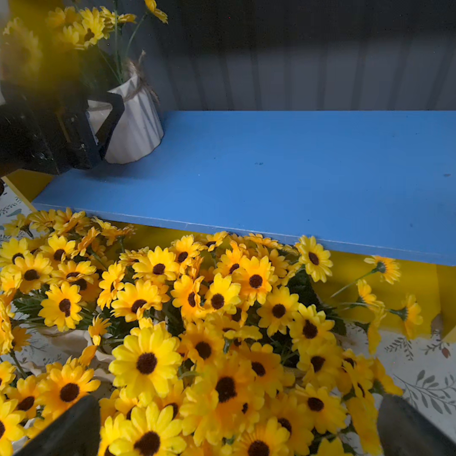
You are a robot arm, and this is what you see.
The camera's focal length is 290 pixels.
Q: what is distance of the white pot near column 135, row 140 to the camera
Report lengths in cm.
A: Close to 35cm.
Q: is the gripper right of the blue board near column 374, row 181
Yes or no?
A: No.
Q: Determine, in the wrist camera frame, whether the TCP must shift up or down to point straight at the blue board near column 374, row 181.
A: Shift up, then it points at the blue board near column 374, row 181.
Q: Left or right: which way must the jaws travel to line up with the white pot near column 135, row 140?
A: My answer: left.
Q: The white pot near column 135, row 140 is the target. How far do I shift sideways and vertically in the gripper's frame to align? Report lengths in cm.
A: To line the gripper up with the white pot near column 135, row 140 in its own frame, it should move 14cm to the left and 4cm up.
